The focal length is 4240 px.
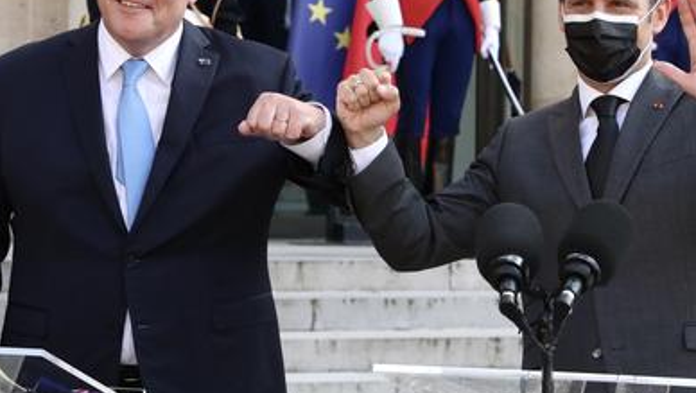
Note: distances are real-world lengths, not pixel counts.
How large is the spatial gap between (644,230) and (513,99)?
12373 millimetres

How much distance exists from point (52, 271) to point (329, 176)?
56 cm

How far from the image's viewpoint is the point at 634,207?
787cm

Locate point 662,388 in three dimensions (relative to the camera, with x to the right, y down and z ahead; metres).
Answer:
(0.50, 0.31, 6.76)

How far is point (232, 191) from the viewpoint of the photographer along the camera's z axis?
802cm

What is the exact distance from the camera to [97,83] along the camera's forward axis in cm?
815

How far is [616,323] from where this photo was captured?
25.6 feet

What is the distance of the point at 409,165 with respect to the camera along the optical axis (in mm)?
20454

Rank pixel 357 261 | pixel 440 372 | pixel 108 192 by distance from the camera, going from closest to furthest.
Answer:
pixel 440 372
pixel 108 192
pixel 357 261

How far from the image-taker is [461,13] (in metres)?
20.4

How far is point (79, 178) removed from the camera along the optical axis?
314 inches

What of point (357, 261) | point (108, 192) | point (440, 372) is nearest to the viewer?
point (440, 372)

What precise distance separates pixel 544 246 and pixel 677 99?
16.9 inches

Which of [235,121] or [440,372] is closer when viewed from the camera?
[440,372]

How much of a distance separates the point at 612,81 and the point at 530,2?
17434 millimetres

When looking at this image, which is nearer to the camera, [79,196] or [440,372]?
[440,372]

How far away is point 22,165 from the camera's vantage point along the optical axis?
808cm

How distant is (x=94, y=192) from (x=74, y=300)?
208 millimetres

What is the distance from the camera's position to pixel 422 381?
22.3ft

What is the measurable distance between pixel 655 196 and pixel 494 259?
3.89 feet

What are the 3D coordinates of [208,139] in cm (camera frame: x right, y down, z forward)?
(-26, -11, 808)

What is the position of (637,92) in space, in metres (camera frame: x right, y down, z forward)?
(0.55, -0.20, 8.13)

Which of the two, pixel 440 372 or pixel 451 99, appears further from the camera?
pixel 451 99
